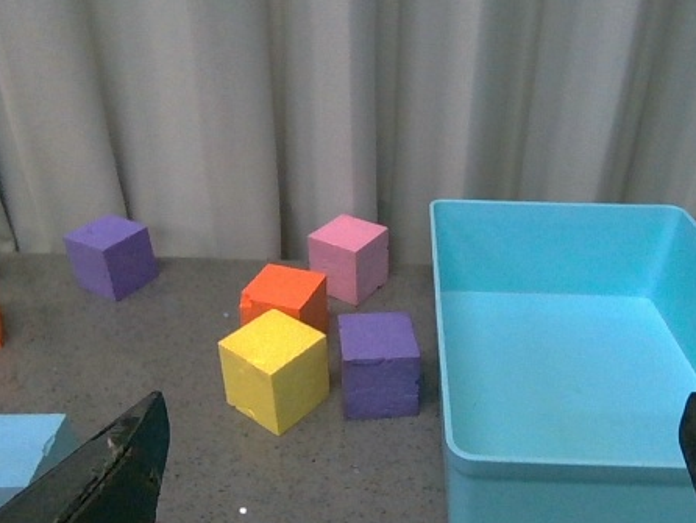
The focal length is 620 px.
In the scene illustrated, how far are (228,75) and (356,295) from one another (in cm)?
24.9

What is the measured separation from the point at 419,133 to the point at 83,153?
1.162 feet

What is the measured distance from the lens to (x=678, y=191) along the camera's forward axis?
0.662m

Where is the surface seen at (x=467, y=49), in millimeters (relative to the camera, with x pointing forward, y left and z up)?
(602, -116, 206)

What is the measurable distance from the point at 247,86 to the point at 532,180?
13.04 inches

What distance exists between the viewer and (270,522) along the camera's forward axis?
404 millimetres

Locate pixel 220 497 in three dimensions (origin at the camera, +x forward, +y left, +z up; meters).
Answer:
(0.423, 0.087, -0.161)

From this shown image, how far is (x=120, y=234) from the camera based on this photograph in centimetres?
63.1

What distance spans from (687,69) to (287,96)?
16.10 inches

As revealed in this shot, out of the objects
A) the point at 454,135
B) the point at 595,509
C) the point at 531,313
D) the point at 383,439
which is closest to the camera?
the point at 595,509

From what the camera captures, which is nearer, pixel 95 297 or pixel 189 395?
pixel 189 395

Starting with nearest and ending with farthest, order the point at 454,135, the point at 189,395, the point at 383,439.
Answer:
the point at 383,439
the point at 189,395
the point at 454,135

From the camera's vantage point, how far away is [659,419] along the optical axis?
0.477 meters

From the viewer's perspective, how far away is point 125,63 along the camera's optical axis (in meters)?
0.634

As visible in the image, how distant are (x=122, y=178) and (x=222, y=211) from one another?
12.1 cm

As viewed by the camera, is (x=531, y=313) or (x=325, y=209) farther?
(x=325, y=209)

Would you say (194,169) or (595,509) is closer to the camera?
(595,509)

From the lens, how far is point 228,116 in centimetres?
62.7

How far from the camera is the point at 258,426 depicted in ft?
1.573

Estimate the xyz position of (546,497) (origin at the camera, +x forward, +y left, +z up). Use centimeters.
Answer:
(33.1, -10.8, -12.8)

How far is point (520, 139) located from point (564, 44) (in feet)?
0.370

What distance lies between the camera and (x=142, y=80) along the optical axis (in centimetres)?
63.7

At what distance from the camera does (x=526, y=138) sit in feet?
2.268
